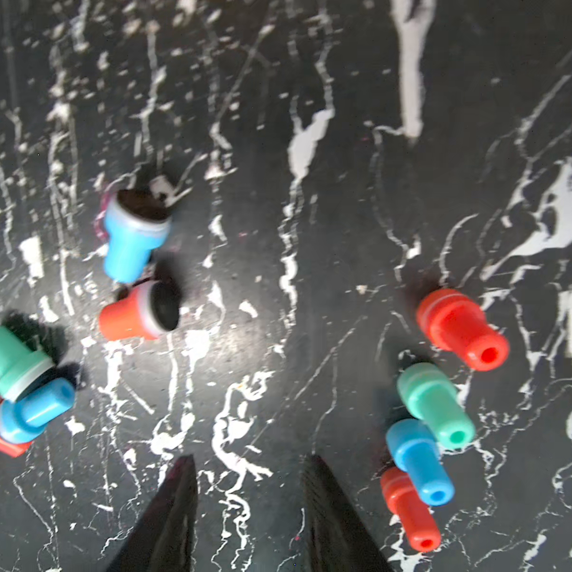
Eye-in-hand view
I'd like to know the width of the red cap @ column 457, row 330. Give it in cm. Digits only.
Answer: 2.4
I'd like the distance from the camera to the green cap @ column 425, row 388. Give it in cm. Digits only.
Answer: 16.9
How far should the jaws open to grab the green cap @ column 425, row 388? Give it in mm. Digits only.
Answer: 24
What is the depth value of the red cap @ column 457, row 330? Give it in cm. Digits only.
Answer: 14.6
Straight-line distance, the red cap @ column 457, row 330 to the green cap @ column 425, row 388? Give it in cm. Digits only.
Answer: 3.9
